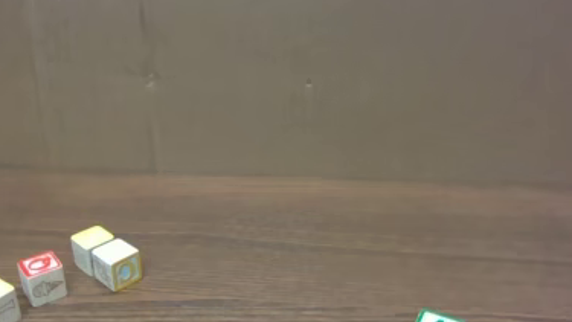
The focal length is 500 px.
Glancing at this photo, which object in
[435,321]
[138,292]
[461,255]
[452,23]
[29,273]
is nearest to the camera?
[435,321]

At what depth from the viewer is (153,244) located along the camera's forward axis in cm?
47.7

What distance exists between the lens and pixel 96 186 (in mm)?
592

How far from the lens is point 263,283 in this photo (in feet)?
1.40

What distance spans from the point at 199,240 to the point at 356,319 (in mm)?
177

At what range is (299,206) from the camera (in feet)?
1.85

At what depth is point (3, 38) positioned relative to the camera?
583 millimetres

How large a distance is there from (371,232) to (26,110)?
1.500 feet

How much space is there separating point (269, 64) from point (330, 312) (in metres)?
0.31

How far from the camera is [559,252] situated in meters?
0.49

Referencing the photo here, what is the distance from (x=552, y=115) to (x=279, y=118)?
0.31 meters

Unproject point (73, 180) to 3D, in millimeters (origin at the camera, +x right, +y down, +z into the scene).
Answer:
(-274, 25, 609)

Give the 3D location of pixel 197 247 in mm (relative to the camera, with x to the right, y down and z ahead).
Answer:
(-87, 85, 475)

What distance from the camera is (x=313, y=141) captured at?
622 millimetres

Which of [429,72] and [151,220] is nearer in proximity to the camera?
[151,220]

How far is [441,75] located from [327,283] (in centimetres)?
29.2

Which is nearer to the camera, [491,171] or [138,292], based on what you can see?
[138,292]

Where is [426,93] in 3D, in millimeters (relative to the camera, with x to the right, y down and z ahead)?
(158, -76, 600)

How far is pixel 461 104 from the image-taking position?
60.3cm

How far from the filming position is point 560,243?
1.676ft

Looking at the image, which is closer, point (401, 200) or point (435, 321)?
point (435, 321)

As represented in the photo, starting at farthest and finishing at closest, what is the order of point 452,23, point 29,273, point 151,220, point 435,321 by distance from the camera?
point 452,23 → point 151,220 → point 29,273 → point 435,321

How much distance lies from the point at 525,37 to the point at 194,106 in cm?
37.5
